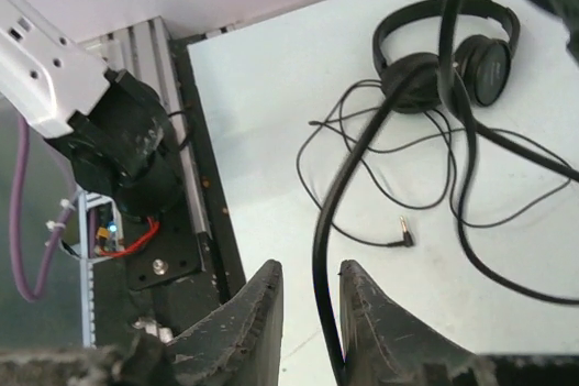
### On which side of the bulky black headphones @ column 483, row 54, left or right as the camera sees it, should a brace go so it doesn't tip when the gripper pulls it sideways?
left

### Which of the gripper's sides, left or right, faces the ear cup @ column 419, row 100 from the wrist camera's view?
right

